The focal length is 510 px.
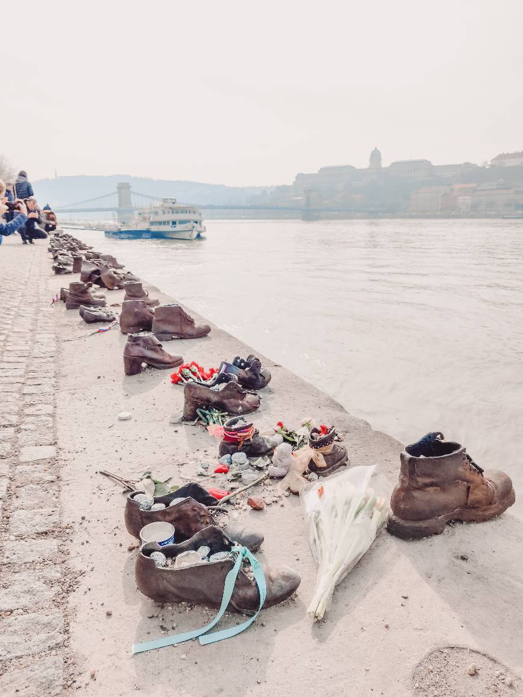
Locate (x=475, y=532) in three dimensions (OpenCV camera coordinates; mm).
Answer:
(1210, 1040, 2865)

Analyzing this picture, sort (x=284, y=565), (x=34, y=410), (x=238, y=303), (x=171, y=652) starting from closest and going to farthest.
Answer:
1. (x=171, y=652)
2. (x=284, y=565)
3. (x=34, y=410)
4. (x=238, y=303)

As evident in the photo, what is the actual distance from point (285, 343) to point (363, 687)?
779cm

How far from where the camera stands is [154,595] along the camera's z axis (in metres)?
2.30

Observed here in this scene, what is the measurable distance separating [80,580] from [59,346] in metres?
5.15

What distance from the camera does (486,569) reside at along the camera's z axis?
256cm

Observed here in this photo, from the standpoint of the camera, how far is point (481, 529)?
290 cm

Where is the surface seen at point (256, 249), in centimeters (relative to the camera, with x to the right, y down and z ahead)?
(-41, -790, 4031)

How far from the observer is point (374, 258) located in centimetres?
2889

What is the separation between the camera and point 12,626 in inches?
86.1

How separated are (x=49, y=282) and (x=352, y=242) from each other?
113ft

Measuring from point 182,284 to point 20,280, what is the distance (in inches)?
284

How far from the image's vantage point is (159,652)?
2.08 m

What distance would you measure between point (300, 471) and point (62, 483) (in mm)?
1577

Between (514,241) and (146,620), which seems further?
(514,241)

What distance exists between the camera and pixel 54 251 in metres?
20.2

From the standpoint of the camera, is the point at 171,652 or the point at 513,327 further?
the point at 513,327

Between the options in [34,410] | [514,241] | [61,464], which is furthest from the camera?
[514,241]

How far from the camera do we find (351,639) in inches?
83.7

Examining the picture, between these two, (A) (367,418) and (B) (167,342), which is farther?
(B) (167,342)

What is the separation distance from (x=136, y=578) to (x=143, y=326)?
563cm

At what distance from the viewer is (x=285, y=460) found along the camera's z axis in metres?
3.52

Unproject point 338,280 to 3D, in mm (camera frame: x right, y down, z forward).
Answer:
(2956, -2588, 19422)
